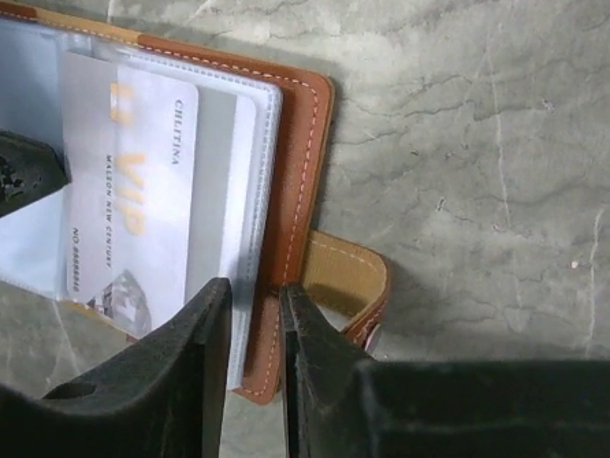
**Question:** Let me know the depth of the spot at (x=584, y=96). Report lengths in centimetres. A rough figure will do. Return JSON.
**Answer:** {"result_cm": 11}

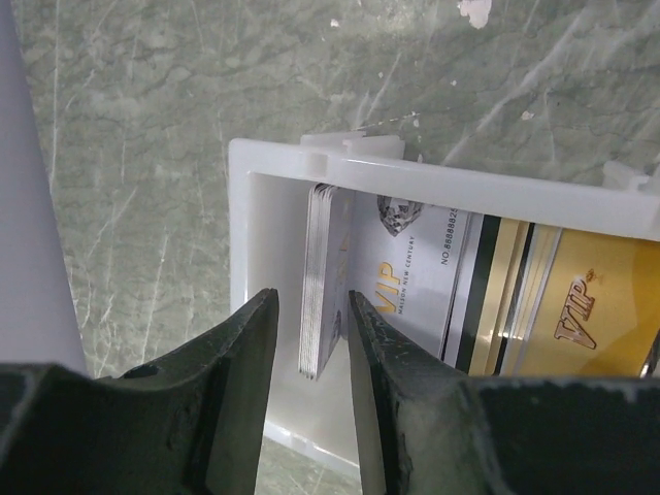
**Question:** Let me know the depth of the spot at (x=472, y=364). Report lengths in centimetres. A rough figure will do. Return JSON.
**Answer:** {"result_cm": 18}

